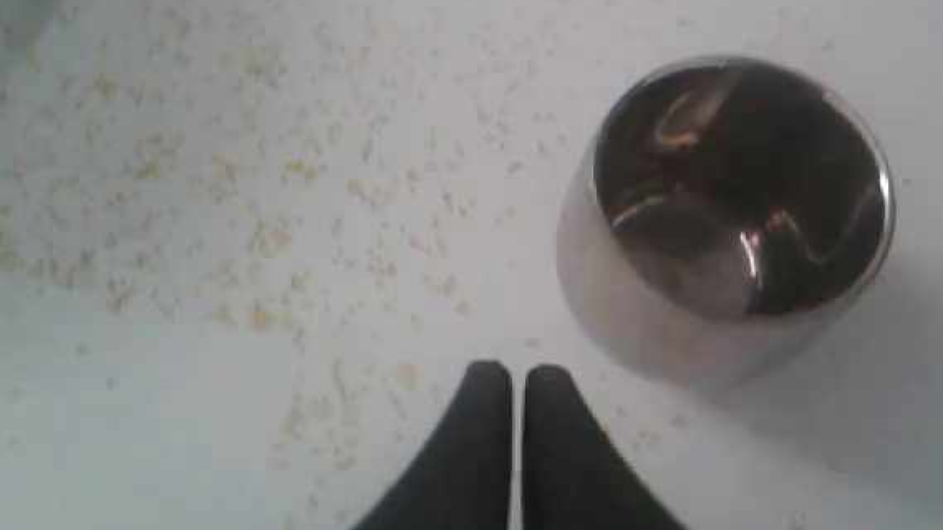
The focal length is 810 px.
Any idea how wide the small steel cup is? Round it.
8 cm

Where along the depth axis is the small steel cup, counting from the camera? Round it.
25 cm

